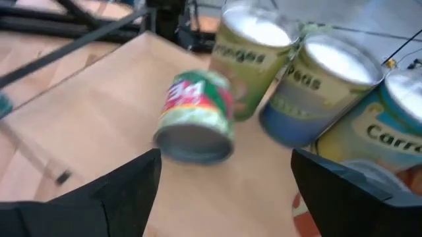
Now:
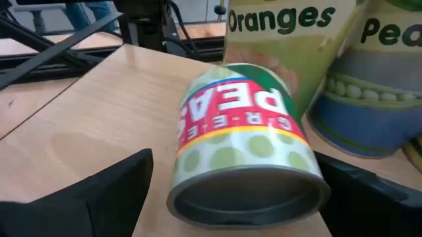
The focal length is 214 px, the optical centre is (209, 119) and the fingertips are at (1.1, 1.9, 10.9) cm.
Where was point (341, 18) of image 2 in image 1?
[269, 61]
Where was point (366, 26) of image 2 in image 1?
[290, 68]
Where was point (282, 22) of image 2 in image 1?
[238, 56]
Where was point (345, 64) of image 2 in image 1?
[281, 86]
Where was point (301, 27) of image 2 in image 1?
[247, 61]
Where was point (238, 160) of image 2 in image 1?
[189, 120]
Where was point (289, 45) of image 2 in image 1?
[241, 68]
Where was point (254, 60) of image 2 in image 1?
[223, 71]
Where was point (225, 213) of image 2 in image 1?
[187, 153]
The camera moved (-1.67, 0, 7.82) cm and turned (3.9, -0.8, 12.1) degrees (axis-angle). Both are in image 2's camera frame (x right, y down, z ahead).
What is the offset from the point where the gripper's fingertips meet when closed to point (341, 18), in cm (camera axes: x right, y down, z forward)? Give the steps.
Match in image 1: (269, 61)
Lens distortion: small
Without the rotation = (269, 61) rotated by (-3.9, 0.8, -12.1) degrees = (259, 65)
Shift in x = 259 - 341 = -82 px
Pixels from centre = 259 - 209 = 50 px
Depth = (focal length * move right - pixels from centre * move ahead) / shift = (214 * (-1.67) - 50 * 7.82) / (-82) = (-357.38 - 391) / (-82) = -748.38 / (-82) = 9.1 cm
Right of the camera = (x - centre x) * depth / focal length = (341 - 209) * 9.1 / 214 = 5.6 cm
Down from the camera = (y - centre y) * depth / focal length = (18 - 119) * 9.1 / 214 = -4.3 cm
Offset = (right, down, depth) - fingertips = (5.6, -4.3, 9.1) - (1.1, 1.9, 10.9) = (4.5, -6.2, -1.8) cm
Between the fingers? no
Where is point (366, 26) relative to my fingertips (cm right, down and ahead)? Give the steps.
Match in image 1: (290, 68)
Lens distortion: small
Without the rotation = (290, 68) rotated by (-3.9, 0.8, -12.1) degrees = (281, 67)
Shift in x = 281 - 366 = -85 px
Pixels from centre = 281 - 209 = 72 px
Depth = (focal length * move right - pixels from centre * move ahead) / shift = (214 * (-1.67) - 72 * 7.82) / (-85) = (-357.38 - 563.04) / (-85) = -920.42 / (-85) = 10.8 cm
Right of the camera: about 8.1 cm
Down from the camera: about -4.8 cm
Offset = (right, down, depth) - fingertips = (8.1, -4.8, 10.8) - (1.1, 1.9, 10.9) = (7.0, -6.7, -0.1) cm
Between the fingers? no
